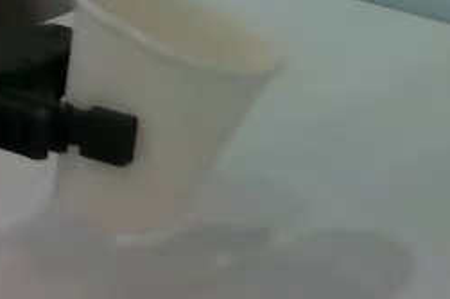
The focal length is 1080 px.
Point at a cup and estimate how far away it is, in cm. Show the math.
Pixel: (156, 58)
Edge pixels: (70, 61), (218, 157)
Size in pixels = sqrt((218 - 70)**2 + (157 - 61)**2) = 176 px
Physical size ~ 7.0 cm
Distance = focal length * physical size / size in pixels = 1080 * 7.0 / 176 = 43.0 cm
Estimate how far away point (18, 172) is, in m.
0.65
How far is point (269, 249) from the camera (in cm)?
51.5
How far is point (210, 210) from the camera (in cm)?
56.1
